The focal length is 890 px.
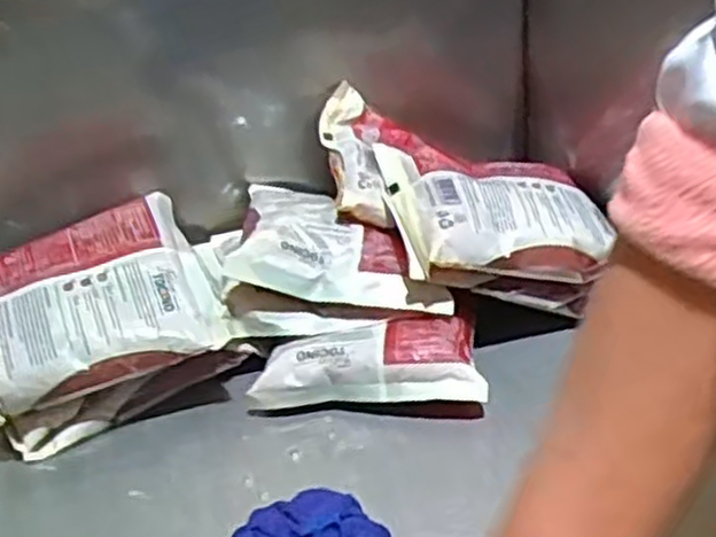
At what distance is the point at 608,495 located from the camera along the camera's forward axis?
0.32m

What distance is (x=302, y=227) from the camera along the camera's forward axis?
596 mm

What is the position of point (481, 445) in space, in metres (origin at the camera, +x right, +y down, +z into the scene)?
(0.072, 0.104, 0.523)

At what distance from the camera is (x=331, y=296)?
22.47 inches

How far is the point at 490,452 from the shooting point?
517 millimetres

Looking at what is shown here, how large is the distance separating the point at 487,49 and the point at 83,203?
36.3 cm

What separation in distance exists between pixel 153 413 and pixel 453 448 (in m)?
0.19

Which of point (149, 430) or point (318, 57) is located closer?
point (149, 430)

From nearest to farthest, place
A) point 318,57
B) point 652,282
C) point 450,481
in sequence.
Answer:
point 652,282 < point 450,481 < point 318,57

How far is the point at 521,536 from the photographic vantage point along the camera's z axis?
0.33m

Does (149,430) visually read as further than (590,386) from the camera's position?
Yes

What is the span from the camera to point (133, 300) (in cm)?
55.3

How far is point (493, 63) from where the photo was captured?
0.73 m

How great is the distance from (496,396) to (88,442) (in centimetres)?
25.2

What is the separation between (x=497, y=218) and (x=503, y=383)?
105mm

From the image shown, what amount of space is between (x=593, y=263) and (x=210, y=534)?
0.940ft

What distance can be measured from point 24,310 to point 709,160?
0.41 m

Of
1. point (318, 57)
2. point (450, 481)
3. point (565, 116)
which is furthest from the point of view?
point (318, 57)

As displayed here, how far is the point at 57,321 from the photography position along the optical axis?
542 mm

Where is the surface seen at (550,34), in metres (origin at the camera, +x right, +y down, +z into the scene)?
(0.140, -0.170, 0.646)

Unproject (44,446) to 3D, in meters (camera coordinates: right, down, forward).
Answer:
(-0.190, 0.108, 0.547)

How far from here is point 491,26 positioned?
698 mm

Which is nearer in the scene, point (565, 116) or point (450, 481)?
point (450, 481)
